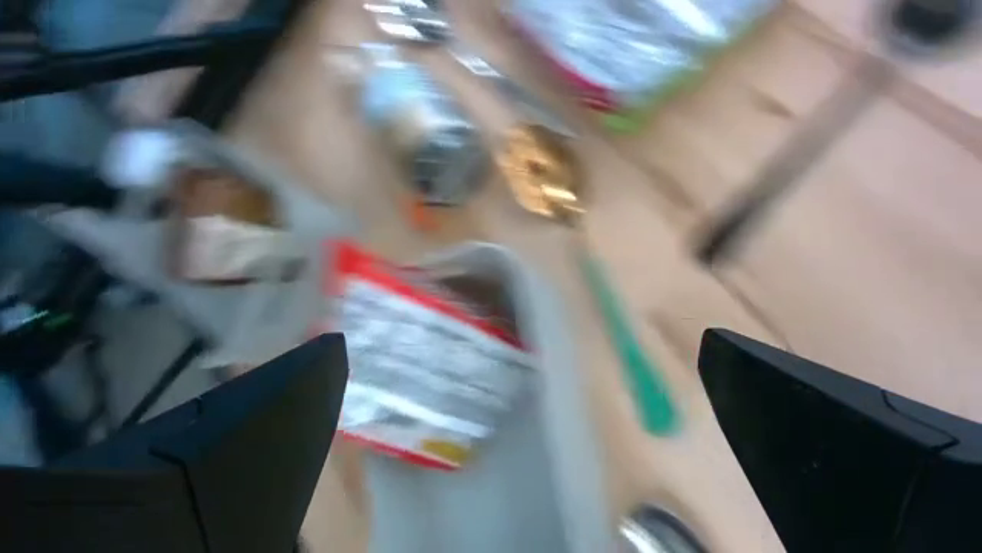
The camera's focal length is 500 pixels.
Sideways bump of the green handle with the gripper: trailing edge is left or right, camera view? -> Left
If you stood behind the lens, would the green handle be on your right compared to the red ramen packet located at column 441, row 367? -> Yes
